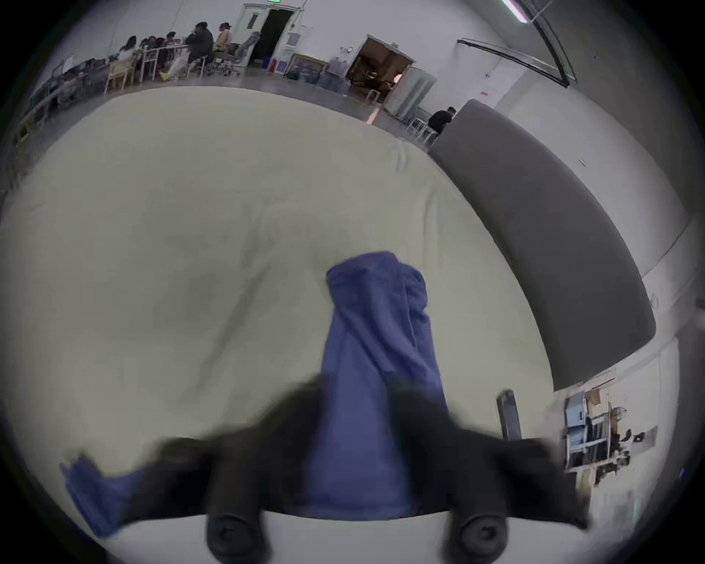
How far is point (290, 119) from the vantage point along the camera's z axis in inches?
21.35

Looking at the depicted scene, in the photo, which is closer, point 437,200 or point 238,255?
point 238,255

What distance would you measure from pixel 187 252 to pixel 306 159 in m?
0.346

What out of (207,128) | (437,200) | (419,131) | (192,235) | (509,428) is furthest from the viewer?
(419,131)

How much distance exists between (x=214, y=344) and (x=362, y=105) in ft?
19.919

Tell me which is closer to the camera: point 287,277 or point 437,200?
point 287,277

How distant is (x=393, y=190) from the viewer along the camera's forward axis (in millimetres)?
529

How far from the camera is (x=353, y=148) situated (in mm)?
587

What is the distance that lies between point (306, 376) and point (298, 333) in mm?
49

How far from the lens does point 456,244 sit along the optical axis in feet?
1.766

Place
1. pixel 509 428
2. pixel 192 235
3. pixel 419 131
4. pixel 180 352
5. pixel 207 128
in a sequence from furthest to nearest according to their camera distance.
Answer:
pixel 419 131 > pixel 207 128 > pixel 509 428 > pixel 192 235 > pixel 180 352

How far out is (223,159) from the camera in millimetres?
314

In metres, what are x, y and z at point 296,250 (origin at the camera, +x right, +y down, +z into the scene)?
(-0.079, -0.046, 0.285)

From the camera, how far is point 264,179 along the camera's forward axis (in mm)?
332

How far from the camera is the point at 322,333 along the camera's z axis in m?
0.240

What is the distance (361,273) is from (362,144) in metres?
0.606

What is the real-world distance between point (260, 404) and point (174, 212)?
0.924 feet

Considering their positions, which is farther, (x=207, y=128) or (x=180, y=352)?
(x=207, y=128)

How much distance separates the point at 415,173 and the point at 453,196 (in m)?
0.213

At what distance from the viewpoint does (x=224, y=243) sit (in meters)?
0.238

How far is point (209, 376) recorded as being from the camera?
0.160 meters

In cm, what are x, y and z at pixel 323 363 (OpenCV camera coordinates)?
(-3.3, 9.0, 22.0)

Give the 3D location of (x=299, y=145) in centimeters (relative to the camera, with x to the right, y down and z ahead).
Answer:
(-13.8, -35.6, 45.5)
